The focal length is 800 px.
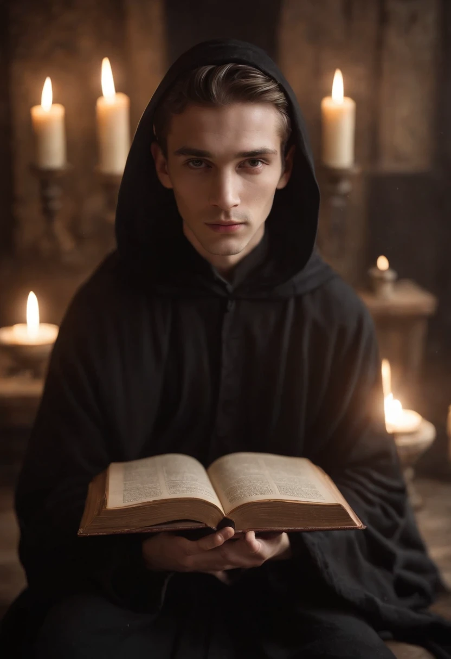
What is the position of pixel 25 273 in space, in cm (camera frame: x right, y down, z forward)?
(-89, -25, 357)

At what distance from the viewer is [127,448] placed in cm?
219

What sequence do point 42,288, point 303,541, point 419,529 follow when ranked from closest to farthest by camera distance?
point 303,541 < point 419,529 < point 42,288

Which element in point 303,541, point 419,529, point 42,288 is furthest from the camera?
point 42,288

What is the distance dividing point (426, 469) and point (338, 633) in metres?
1.82

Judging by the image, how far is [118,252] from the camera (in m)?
2.23

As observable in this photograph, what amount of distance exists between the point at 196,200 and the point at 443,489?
1.96 metres

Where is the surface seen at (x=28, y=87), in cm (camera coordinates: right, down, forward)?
(-83, -102, 337)

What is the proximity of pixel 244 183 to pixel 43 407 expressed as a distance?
2.63 ft

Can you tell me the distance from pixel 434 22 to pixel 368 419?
2.02 metres

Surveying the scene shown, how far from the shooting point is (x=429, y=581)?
2246mm

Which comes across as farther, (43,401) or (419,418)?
(419,418)

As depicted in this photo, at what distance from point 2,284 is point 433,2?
2.22 metres

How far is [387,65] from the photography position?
3432mm

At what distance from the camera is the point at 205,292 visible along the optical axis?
222 centimetres

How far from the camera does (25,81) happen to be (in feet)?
11.0

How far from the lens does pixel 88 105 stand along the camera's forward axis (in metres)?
3.43

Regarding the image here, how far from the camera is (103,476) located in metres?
1.91

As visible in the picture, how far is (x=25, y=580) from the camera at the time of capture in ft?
8.82

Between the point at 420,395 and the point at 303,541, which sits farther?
the point at 420,395

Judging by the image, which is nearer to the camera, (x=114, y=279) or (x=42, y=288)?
(x=114, y=279)

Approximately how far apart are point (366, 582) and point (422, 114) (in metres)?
2.21

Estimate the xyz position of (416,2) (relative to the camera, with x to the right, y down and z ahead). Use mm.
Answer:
(806, -1380, 3381)
